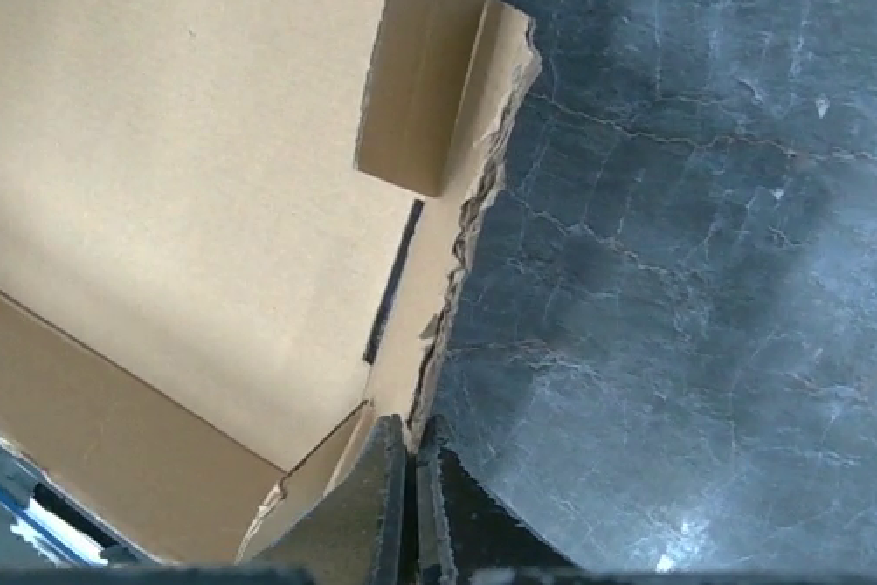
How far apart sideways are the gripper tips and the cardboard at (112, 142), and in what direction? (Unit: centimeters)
Around 11.6 cm to the left.
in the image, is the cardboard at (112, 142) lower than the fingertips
No.
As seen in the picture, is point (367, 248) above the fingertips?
Yes.
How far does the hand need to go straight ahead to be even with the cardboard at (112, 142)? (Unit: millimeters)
Around 160 mm forward.
